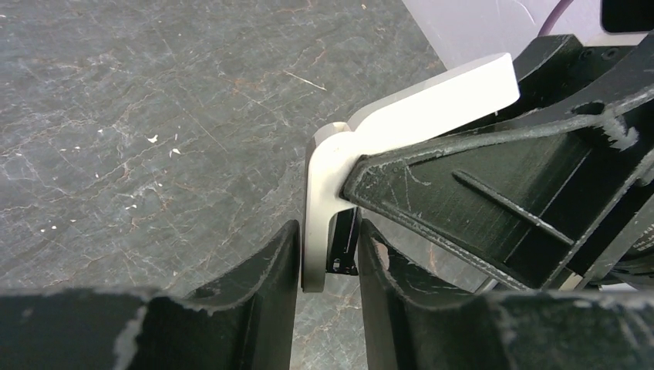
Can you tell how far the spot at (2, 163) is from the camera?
27.6 centimeters.
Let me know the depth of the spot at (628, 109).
10.2 centimeters.
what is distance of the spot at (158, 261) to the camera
30.4 centimeters.
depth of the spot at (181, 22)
41.9 centimeters.
